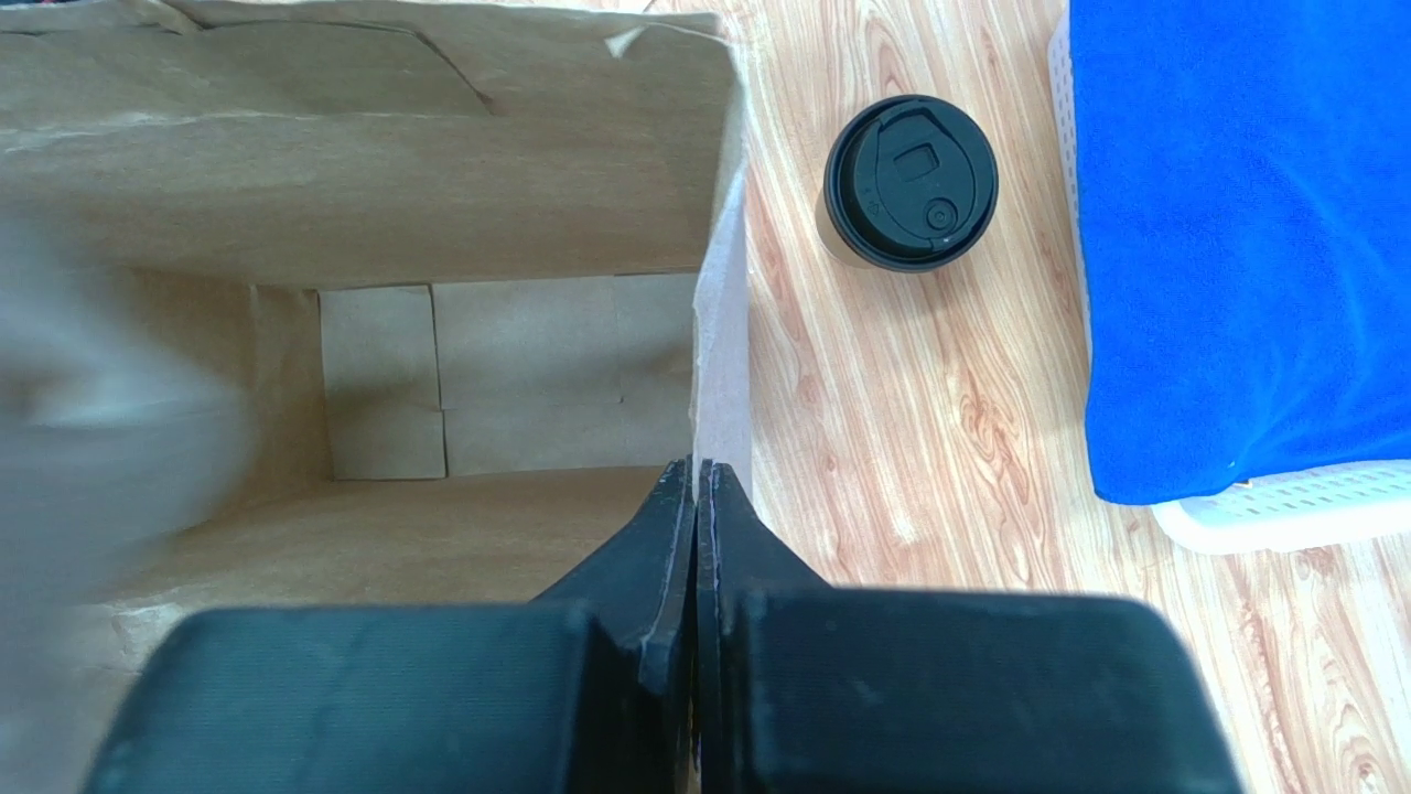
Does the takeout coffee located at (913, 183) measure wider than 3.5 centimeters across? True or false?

true

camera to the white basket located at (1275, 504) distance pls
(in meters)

0.383 meters

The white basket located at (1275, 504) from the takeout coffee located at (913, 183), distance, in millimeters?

267 millimeters

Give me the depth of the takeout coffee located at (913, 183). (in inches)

13.8 inches

